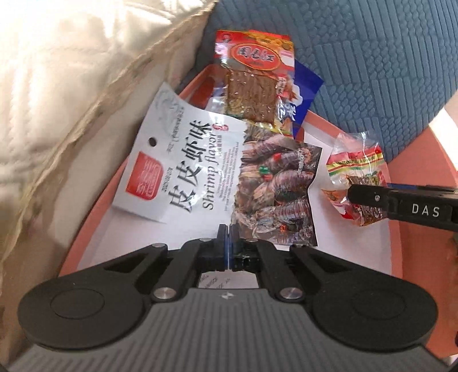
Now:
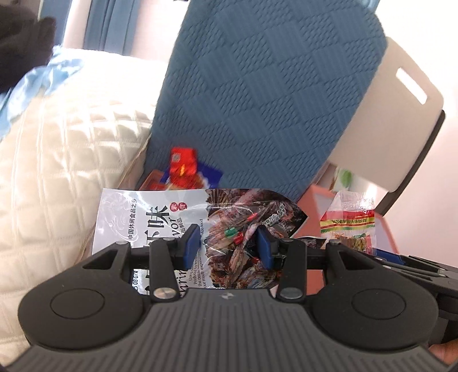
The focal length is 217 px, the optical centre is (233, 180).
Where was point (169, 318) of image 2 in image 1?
on the gripper
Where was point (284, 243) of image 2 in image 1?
on the gripper
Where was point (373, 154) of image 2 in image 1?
out of view
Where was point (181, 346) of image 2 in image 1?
on the gripper
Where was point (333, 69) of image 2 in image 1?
out of view
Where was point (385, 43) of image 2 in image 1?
out of view
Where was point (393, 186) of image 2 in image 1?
out of view
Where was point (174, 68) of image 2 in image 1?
out of view
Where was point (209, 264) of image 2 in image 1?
moved
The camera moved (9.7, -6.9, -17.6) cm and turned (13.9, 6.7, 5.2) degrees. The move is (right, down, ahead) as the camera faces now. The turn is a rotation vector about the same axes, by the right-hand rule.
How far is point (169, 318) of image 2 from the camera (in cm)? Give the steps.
Same point in image 1: it moves with the camera, so can't triangulate
Depth by eye ≈ 4.8 cm
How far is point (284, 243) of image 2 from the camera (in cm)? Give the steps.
Same point in image 1: it moves with the camera, so can't triangulate
Depth by eye ≈ 10.8 cm
